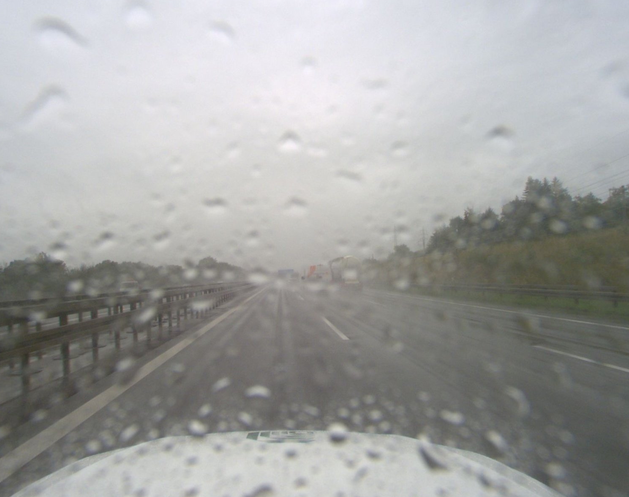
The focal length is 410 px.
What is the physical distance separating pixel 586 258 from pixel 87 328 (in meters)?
26.6

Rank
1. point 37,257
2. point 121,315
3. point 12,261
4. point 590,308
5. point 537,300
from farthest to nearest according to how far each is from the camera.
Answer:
point 37,257 > point 12,261 > point 537,300 > point 590,308 > point 121,315

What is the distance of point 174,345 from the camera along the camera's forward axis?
28.5ft

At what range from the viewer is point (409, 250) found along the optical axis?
142 feet

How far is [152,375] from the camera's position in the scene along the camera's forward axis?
6418 mm

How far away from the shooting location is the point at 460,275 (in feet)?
94.1

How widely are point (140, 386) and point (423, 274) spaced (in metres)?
39.3

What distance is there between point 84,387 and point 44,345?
1.53 meters

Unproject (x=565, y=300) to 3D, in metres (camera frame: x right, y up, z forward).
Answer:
(11.12, -2.38, 19.57)

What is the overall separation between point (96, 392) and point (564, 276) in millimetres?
25383

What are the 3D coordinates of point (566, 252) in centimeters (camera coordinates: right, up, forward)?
(1675, -38, 2958)

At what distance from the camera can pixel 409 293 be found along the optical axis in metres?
42.9

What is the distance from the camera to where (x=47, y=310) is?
23.1 feet

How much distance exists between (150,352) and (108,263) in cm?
6897

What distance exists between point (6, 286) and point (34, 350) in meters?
43.4

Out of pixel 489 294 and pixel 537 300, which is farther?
pixel 489 294

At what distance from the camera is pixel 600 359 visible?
713 cm

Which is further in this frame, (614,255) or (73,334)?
(614,255)

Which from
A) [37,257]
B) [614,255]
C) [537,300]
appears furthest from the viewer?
[37,257]

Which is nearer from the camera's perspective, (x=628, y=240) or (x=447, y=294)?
(x=628, y=240)

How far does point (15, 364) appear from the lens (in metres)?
6.22

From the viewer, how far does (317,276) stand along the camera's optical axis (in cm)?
3171

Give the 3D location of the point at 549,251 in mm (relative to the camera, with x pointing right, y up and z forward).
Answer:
(16631, -349, 31373)
